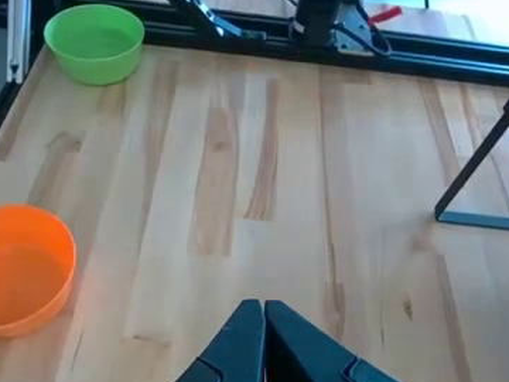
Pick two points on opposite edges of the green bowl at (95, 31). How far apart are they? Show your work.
Actual size ≈ 11.6 cm
Opposite edges: (47, 44), (140, 44)
Size in pixels = 140 − 47 = 93 px
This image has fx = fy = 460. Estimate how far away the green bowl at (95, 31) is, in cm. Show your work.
Distance = focal length × actual size ÷ size in pixels = 460 × 11.6 ÷ 93 = 57.4 cm
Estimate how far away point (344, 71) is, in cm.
63.2
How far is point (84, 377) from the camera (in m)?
0.38
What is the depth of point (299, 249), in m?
0.46
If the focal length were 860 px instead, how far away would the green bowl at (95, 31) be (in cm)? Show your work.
Distance = focal length × actual size ÷ size in pixels = 860 × 11.6 ÷ 93 = 107.3 cm
